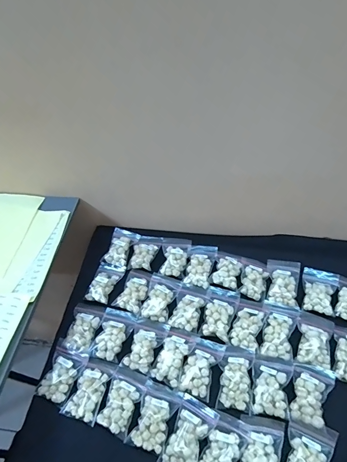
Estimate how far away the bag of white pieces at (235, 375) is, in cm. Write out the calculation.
Edges: (237, 347), (232, 409)
True size ≈ 7.9 cm
Size in the image = √((237 - 232)² + (409 - 347)²) = 62 px
Focal length ≈ 310 px
Distance from the camera = focal length · true size / size in the image = 310 · 7.9 / 62 = 39.5 cm
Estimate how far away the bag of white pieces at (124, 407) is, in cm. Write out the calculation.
Edges: (136, 372), (111, 432)
True size ≈ 8.1 cm
Size in the image = √((136 - 111)² + (432 - 372)²) = 65 px
Distance from the camera = focal length · true size / size in the image = 310 · 8.1 / 65 = 38.6 cm
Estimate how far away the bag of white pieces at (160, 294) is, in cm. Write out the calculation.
Edges: (167, 277), (152, 320)
True size ≈ 6.9 cm
Size in the image = √((167 - 152)² + (320 - 277)²) = 46 px
Distance from the camera = focal length · true size / size in the image = 310 · 6.9 / 46 = 46.5 cm
